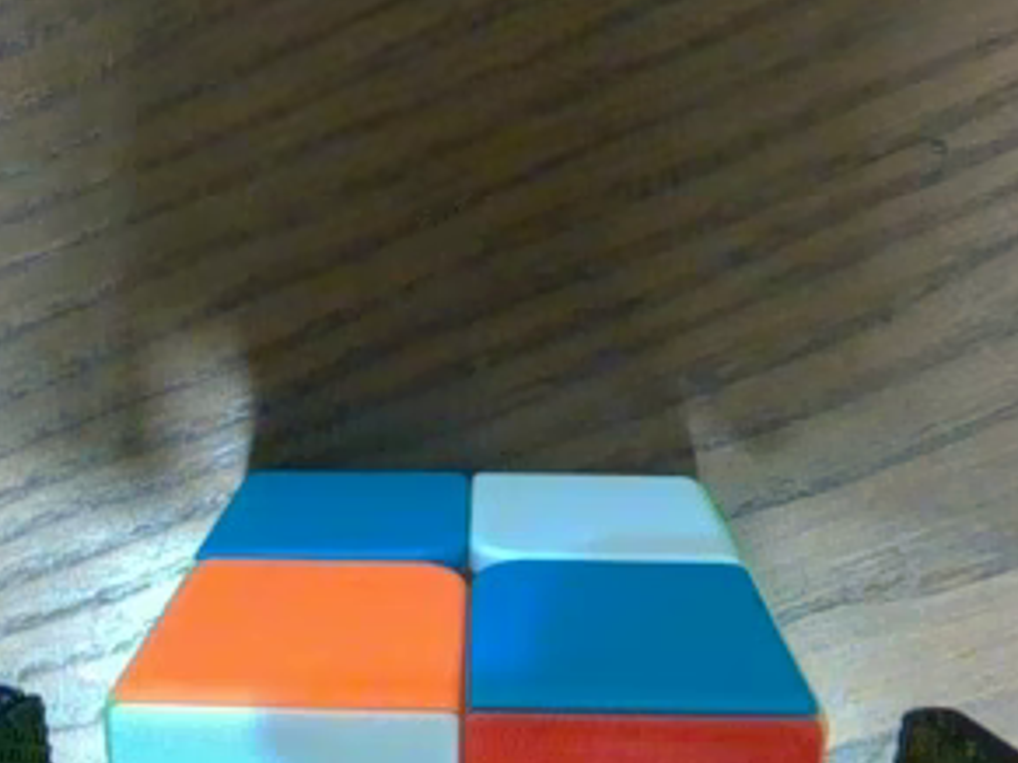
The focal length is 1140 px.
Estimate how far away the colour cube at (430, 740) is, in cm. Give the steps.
Real span ≈ 4.7 cm
Edges: (110, 740), (823, 740)
Span in the image = 823 − 110 = 713 px
Depth = focal length × real span ÷ span in the image = 1140 × 4.7 ÷ 713 = 7.5 cm
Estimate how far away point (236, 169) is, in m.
0.118
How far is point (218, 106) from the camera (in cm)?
11.6
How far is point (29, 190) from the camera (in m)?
0.119
